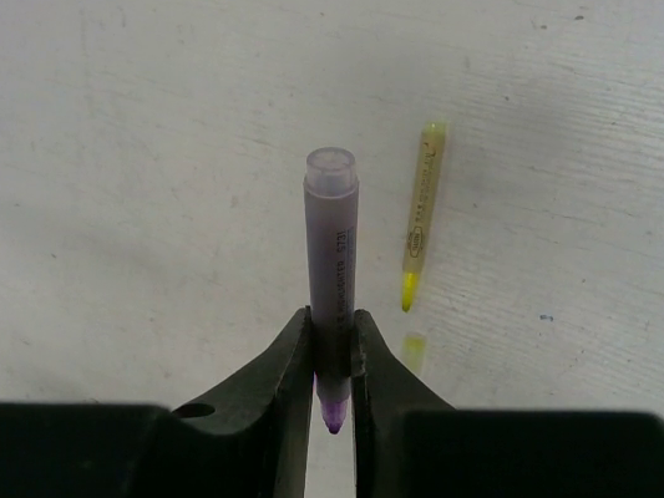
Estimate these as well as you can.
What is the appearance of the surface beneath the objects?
Pale, whitish and marked with small specks
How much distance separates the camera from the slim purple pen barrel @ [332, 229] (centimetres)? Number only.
11
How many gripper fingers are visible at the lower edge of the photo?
Two
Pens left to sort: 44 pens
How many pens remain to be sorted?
There are 44 pens left to sort.
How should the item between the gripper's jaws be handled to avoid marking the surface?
Keep its coloured tip off the surface
